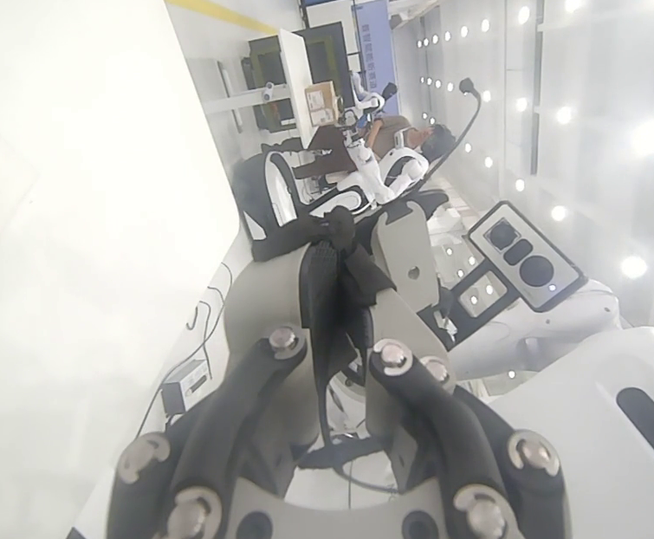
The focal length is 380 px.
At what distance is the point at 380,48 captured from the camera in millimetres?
6427

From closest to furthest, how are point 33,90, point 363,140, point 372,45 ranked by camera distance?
point 33,90
point 363,140
point 372,45

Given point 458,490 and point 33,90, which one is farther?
point 33,90

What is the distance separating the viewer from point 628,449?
29.3 cm

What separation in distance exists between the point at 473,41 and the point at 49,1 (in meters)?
7.89

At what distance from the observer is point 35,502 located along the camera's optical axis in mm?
310

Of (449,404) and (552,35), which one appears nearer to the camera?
(449,404)

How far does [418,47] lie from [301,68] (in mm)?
5623

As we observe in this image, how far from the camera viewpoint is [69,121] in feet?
1.32

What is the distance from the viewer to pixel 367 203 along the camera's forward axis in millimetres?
2334

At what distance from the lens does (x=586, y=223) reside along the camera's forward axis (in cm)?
489.1

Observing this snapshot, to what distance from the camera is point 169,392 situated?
1.58 m

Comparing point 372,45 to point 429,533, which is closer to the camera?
point 429,533

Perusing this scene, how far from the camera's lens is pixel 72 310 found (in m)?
0.37

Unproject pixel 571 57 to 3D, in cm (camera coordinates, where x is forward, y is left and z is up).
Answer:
(474.4, -319.5, 275.5)

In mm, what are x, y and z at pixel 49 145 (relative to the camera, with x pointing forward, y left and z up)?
(372, 256, 117)

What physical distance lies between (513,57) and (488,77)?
0.72 m

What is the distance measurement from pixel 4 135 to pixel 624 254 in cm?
559.0

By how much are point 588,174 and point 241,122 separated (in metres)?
4.44

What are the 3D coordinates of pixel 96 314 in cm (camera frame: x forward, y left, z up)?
(39.8, 22.5, -4.3)

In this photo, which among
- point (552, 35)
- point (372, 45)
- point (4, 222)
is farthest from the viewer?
point (372, 45)

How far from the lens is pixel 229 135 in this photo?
8.335 feet

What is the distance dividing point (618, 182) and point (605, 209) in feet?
1.17
